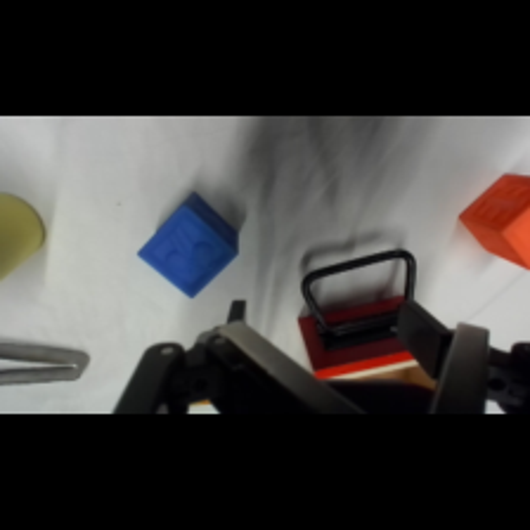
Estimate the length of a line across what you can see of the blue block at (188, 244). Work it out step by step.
Actual size ≈ 5.6 cm
Endpoints: (166, 222), (218, 274)
Size in the image = √((218 − 166)² + (274 − 222)²) = 74 px
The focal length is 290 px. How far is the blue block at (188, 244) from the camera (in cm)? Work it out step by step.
Depth = focal length × actual size / size in the image = 290 × 5.6 / 74 = 21.9 cm
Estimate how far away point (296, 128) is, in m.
0.244
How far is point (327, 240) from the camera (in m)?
0.282
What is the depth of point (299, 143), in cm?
24.8
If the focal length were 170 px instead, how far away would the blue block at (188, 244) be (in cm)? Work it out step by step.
Depth = focal length × actual size / size in the image = 170 × 5.6 / 74 = 12.9 cm
